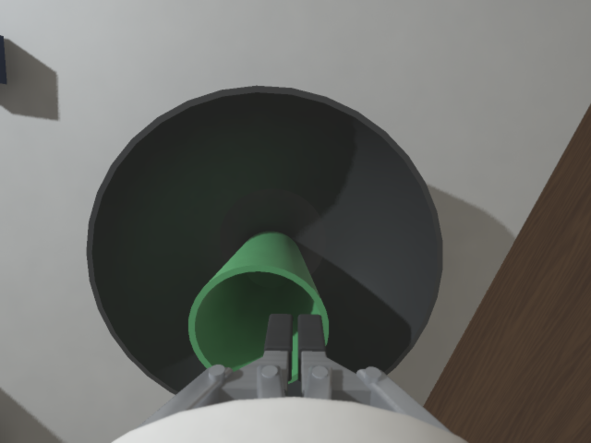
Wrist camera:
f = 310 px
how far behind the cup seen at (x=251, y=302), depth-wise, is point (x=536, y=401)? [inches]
39.4 in
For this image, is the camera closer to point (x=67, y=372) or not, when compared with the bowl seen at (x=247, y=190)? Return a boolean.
false
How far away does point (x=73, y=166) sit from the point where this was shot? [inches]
8.6 in
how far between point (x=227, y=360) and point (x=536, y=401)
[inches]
61.5 in
